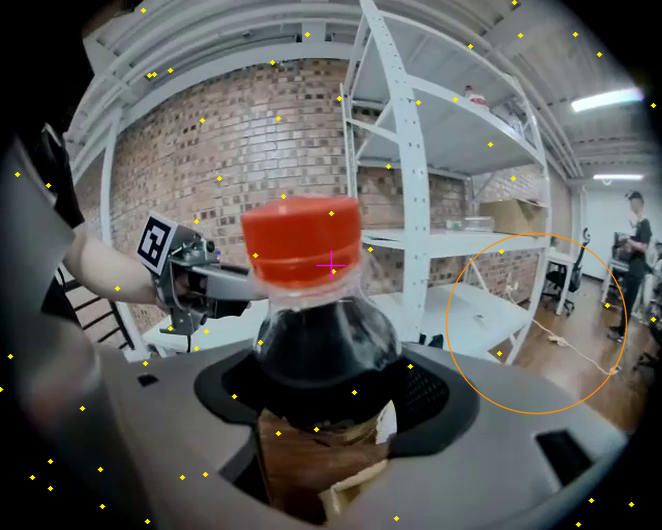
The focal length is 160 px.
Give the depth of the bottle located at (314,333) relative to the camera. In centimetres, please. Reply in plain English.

I'd say 6.8 centimetres.

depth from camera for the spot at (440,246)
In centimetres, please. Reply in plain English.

31.2 centimetres.

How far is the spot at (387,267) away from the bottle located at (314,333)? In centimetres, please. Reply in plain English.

The distance is about 100.2 centimetres.

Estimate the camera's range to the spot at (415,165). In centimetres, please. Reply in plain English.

About 27.4 centimetres.

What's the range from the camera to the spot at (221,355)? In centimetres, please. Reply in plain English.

The depth is 6.4 centimetres.

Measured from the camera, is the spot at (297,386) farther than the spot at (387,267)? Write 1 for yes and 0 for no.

0

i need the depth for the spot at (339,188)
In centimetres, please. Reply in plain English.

It's 87.0 centimetres away.

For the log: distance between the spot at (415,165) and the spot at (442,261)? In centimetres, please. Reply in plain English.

101.1 centimetres

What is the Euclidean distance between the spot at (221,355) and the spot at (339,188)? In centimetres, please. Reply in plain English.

Straight line: 94.4 centimetres.

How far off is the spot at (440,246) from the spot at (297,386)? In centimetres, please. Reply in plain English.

They're about 37.4 centimetres apart.

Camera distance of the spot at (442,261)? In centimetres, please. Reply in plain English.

102.1 centimetres.

